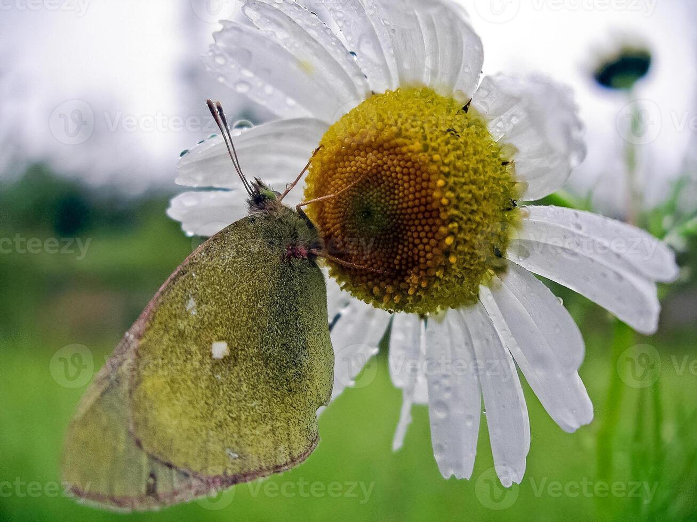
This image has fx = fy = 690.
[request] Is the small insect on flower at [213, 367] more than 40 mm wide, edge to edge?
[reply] No
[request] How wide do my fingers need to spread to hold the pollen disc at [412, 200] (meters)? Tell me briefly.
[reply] Edge to edge, the pollen disc at [412, 200] spans 0.016 m.
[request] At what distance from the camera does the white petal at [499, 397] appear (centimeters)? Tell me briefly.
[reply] The depth of the white petal at [499, 397] is 5.2 cm.
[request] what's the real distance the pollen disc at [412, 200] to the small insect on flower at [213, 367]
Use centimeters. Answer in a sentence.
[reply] The vector from the pollen disc at [412, 200] to the small insect on flower at [213, 367] has a length of 1.9 cm.
